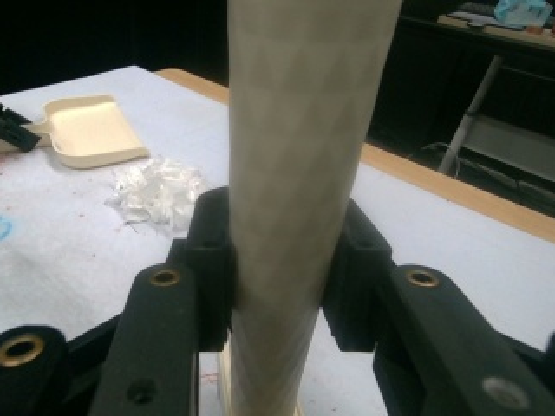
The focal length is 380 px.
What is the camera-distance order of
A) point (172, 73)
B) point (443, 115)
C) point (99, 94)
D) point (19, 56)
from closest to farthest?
point (99, 94) → point (172, 73) → point (19, 56) → point (443, 115)

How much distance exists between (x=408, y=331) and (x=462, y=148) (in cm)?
179.0

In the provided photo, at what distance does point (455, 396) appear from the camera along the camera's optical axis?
0.163 ft

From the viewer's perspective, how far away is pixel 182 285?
0.223 feet

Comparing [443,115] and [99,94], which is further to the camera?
[443,115]

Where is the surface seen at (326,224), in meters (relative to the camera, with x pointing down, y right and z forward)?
(0.003, 0.009, 0.074)

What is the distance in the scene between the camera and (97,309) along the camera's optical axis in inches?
10.63

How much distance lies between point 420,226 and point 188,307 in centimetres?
38.9

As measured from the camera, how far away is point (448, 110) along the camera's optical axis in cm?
168.1

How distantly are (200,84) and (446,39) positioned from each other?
724mm

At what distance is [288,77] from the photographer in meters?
0.056

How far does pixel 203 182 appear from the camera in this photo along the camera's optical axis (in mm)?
418

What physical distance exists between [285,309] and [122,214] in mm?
318

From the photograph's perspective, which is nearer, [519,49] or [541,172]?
[519,49]

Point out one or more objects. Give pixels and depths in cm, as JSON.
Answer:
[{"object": "matt cream handle", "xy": [299, 174], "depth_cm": 6.5}]

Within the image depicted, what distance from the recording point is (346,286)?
3.13 inches

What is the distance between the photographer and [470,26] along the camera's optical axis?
3.536 ft

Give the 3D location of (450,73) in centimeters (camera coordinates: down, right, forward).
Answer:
(-55.4, 70.4, 162.1)
